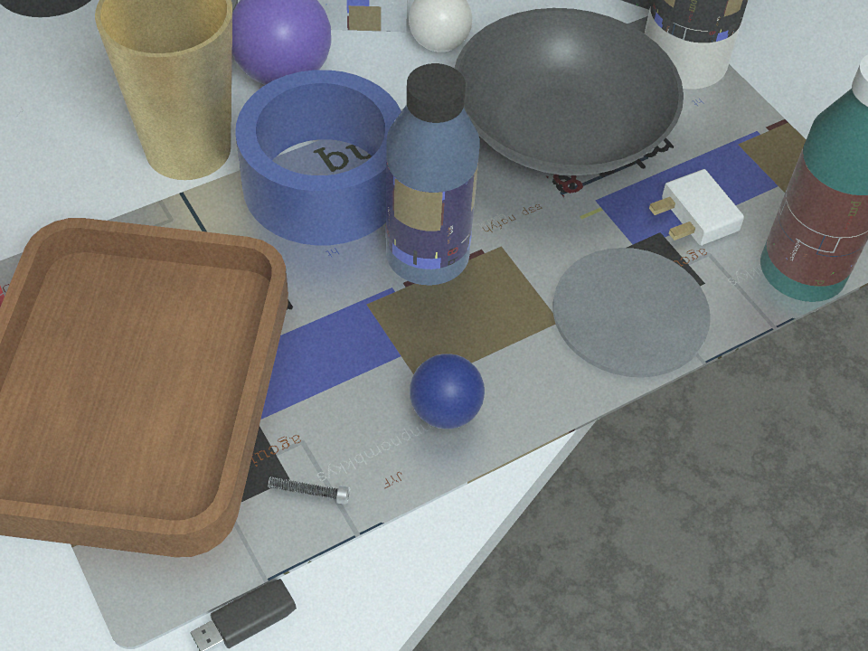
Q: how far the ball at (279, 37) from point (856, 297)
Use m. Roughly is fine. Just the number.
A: 1.33
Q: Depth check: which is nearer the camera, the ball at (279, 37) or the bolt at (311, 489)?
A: bolt
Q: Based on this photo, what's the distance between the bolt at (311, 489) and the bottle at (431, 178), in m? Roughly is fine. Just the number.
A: 0.17
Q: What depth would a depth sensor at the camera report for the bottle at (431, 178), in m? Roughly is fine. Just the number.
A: 0.65
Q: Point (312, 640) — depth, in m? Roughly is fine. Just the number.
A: 0.60
